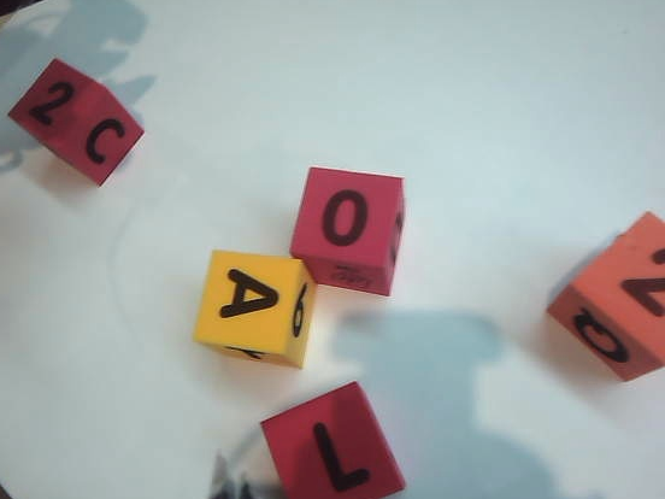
1. Which way in the image should the orange block at pixel (x=612, y=305) be dragged so it ends up nearer the pinkish-red block at pixel (x=347, y=233), right or left?
left
2. To nudge the orange block at pixel (x=612, y=305) with the gripper, which way should the gripper head, left or right, from the camera's view?
right
3. Suppose the image is rotated 180 degrees. Which of the red cube at pixel (x=336, y=465) or the pinkish-red block at pixel (x=347, y=233) would end up nearer the top edge?
the red cube
